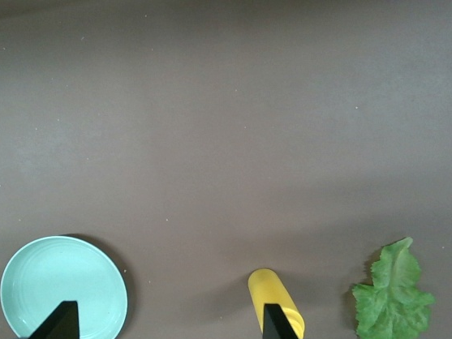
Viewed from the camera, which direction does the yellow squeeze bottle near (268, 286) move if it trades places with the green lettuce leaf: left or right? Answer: right
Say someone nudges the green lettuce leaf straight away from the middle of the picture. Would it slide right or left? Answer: right
